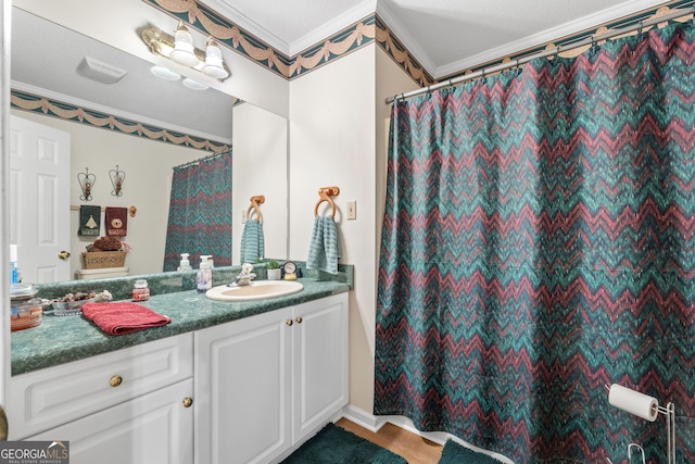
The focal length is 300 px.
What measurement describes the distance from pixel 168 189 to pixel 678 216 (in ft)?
7.59

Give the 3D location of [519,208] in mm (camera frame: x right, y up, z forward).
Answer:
(852, 118, 1475)

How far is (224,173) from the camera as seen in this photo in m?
1.90

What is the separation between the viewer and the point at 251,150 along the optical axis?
204cm

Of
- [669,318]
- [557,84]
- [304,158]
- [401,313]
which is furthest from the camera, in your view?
[304,158]

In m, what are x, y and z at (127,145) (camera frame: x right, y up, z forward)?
(-1.05, 0.42, 1.42)

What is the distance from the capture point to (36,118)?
3.90ft

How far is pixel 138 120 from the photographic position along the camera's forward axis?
4.84 feet

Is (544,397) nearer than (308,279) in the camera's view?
Yes

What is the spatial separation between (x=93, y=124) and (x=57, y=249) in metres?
0.56

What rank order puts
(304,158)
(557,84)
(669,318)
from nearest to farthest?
(669,318) → (557,84) → (304,158)

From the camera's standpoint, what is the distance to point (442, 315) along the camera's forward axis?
1697mm

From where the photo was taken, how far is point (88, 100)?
4.34ft

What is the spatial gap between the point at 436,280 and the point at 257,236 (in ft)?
4.04

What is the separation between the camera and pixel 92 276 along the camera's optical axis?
1337mm

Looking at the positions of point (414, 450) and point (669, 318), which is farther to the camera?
point (414, 450)

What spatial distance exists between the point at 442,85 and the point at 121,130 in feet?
5.49

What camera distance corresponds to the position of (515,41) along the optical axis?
214 centimetres

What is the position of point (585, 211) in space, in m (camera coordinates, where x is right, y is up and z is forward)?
(1.09, 0.09, 1.36)

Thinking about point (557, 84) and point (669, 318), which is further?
point (557, 84)

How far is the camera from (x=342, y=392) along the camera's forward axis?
184cm

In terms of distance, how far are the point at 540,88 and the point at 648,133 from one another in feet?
1.54

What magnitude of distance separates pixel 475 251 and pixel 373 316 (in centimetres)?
71
